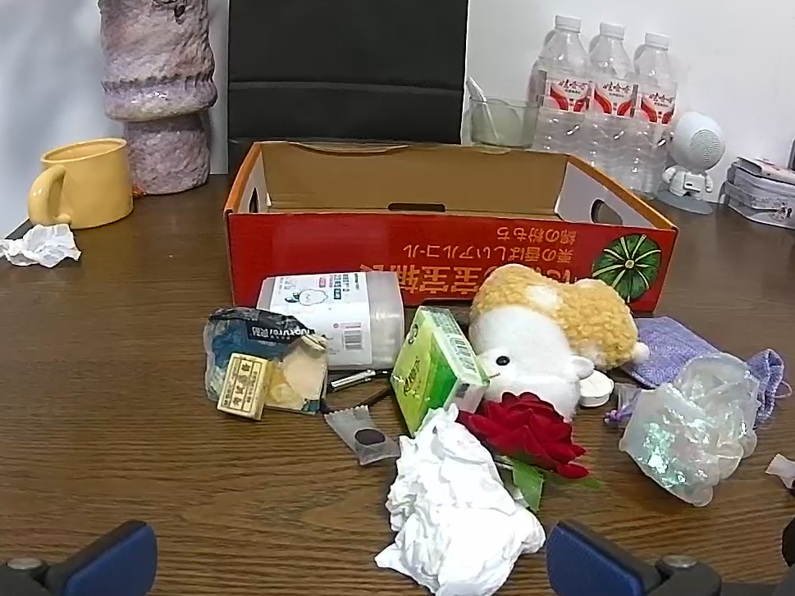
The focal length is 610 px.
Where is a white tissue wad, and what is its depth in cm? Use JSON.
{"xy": [463, 530], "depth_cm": 23.1}
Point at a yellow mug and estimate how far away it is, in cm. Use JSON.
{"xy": [84, 187], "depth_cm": 55.7}
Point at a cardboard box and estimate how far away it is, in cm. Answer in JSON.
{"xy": [440, 216], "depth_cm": 39.5}
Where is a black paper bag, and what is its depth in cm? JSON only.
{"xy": [344, 16], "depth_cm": 56.8}
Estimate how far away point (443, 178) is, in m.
0.604
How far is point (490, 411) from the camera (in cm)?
26.4
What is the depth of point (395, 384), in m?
0.338
